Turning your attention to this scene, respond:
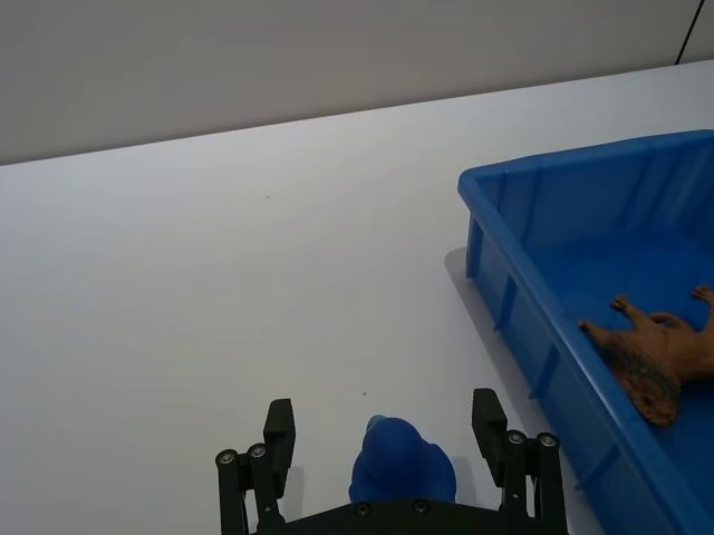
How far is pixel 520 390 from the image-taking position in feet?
0.79

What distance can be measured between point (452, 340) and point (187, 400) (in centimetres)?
15.5

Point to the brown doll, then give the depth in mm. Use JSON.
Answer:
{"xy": [658, 351], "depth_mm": 206}

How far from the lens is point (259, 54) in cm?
40.6

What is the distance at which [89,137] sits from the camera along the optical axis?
0.42 metres

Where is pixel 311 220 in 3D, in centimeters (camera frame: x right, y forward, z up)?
(-3.6, 34.1, 3.1)

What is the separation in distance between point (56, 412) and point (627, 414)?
0.28 metres

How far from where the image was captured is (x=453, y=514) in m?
0.12

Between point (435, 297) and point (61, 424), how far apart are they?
8.94 inches

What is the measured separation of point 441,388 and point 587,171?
16.0 cm

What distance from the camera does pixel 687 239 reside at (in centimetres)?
29.9

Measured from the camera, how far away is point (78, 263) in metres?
0.31

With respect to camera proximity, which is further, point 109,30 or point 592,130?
point 592,130

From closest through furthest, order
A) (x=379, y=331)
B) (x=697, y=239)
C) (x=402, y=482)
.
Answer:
1. (x=402, y=482)
2. (x=379, y=331)
3. (x=697, y=239)

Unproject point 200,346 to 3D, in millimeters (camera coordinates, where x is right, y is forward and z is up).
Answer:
(-95, 262, -51)

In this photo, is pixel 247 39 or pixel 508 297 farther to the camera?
pixel 247 39

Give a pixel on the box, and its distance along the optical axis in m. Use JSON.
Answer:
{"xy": [580, 167], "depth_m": 0.267}

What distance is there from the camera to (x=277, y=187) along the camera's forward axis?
14.69 inches

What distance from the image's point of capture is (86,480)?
0.713 feet
